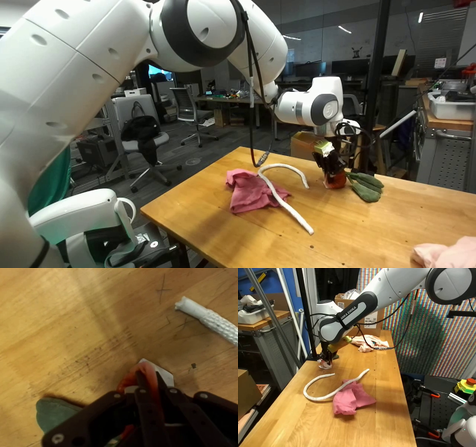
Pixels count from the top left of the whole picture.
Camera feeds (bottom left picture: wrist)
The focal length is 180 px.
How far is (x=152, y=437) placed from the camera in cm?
7.7

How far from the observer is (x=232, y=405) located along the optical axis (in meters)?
0.111

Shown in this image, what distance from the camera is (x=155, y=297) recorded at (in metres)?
0.170

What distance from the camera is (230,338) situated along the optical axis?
0.174 meters

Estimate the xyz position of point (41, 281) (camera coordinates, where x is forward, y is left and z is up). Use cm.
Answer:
(16.5, 7.1, 6.9)

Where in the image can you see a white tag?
[166, 377]

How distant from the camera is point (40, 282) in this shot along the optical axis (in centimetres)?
16.5

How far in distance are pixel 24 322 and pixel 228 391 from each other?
0.231 meters

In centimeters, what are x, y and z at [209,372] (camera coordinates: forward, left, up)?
(19.9, -9.7, -1.6)

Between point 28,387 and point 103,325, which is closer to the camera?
point 103,325

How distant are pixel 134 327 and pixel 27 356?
11.9 centimetres

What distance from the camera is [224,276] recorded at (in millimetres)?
162

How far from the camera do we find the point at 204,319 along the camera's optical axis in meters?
0.169

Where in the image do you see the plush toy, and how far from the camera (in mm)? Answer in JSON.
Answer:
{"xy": [130, 377], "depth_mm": 175}

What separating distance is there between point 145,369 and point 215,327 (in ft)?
0.247

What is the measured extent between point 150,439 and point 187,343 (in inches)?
5.26

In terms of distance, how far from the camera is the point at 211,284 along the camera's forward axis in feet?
0.541

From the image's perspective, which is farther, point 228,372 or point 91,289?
point 228,372

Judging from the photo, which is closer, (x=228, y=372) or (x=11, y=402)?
(x=228, y=372)
